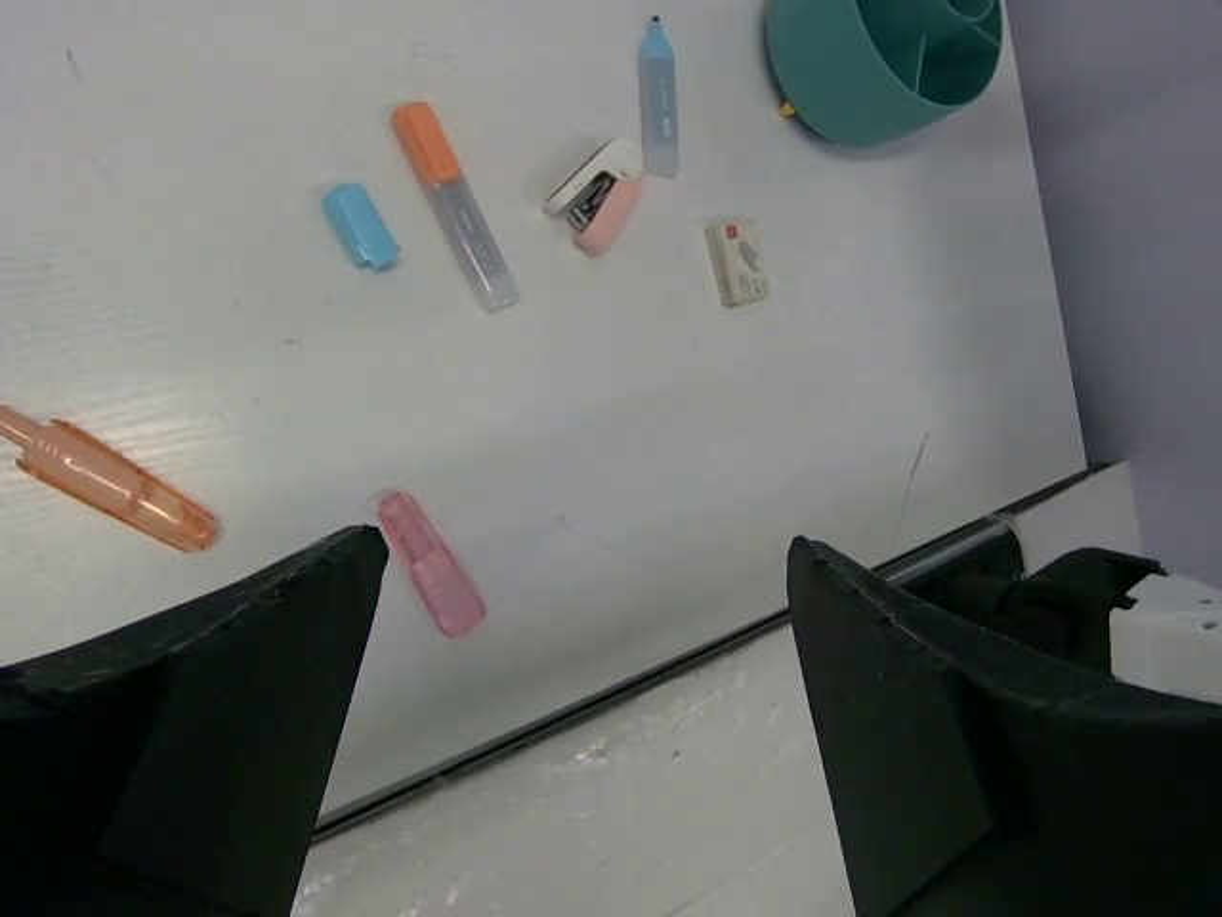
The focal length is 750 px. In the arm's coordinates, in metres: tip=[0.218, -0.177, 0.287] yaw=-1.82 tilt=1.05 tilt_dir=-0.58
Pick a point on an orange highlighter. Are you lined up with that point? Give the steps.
Orange highlighter: pixel (417, 128)
Where the gripper would land if lowered vertically: (338, 531)
Error right in the image ≈ 0.027 m
Error up in the image ≈ 0.215 m
Image right, in the arm's axes = (cos(yaw), sin(yaw)) = (cos(-1.82), sin(-1.82)) = (-0.247, -0.969)
Image up, in the arm's axes = (-sin(yaw), cos(yaw)) = (0.969, -0.247)
Move = error right × image right + error up × image up = 0.027 × (-0.247, -0.969) + 0.215 × (0.969, -0.247) = (0.202, -0.079) m
Target = tip + move = (0.218, -0.177) + (0.202, -0.079) = (0.420, -0.256) m
Distance to move = √(0.202² + (-0.079)²) = 0.217 m
Lined up (within 0.02 m)? 0.217 ≥ 0.02, so no
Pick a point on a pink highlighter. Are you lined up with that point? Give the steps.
Pink highlighter: pixel (447, 591)
Where the gripper would land if lowered vertically: (338, 531)
Error right in the image ≈ 0.056 m
Error up in the image ≈ -0.032 m
Image right, in the arm's axes = (cos(yaw), sin(yaw)) = (cos(-1.82), sin(-1.82)) = (-0.247, -0.969)
Image up, in the arm's axes = (-sin(yaw), cos(yaw)) = (0.969, -0.247)
Move = error right × image right + error up × image up = 0.056 × (-0.247, -0.969) + (-0.032) × (0.969, -0.247) = (-0.045, -0.046) m
Target = tip + move = (0.218, -0.177) + (-0.045, -0.046) = (0.173, -0.223) m
Distance to move = √((-0.045)² + (-0.046)²) = 0.064 m
Lined up (within 0.02 m)? 0.064 ≥ 0.02, so no
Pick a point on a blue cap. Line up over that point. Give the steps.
Blue cap: pixel (350, 211)
Where the gripper would land if lowered vertically: (338, 531)
Error right in the image ≈ -0.005 m
Error up in the image ≈ 0.164 m
Image right, in the arm's axes = (cos(yaw), sin(yaw)) = (cos(-1.82), sin(-1.82)) = (-0.247, -0.969)
Image up, in the arm's axes = (-sin(yaw), cos(yaw)) = (0.969, -0.247)
Move = error right × image right + error up × image up = -0.005 × (-0.247, -0.969) + 0.164 × (0.969, -0.247) = (0.160, -0.036) m
Target = tip + move = (0.218, -0.177) + (0.160, -0.036) = (0.378, -0.213) m
Distance to move = √(0.160² + (-0.036)²) = 0.164 m
Lined up before the move (within 0.02 m)? 0.164 ≥ 0.02, so no
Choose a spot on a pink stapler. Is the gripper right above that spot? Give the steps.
Pink stapler: pixel (600, 191)
Where the gripper would land if lowered vertically: (338, 531)
Error right in the image ≈ 0.136 m
Error up in the image ≈ 0.203 m
Image right, in the arm's axes = (cos(yaw), sin(yaw)) = (cos(-1.82), sin(-1.82)) = (-0.247, -0.969)
Image up, in the arm's axes = (-sin(yaw), cos(yaw)) = (0.969, -0.247)
Move = error right × image right + error up × image up = 0.136 × (-0.247, -0.969) + 0.203 × (0.969, -0.247) = (0.163, -0.182) m
Target = tip + move = (0.218, -0.177) + (0.163, -0.182) = (0.381, -0.359) m
Distance to move = √(0.163² + (-0.182)²) = 0.244 m
Lined up (within 0.02 m)? 0.244 ≥ 0.02, so no
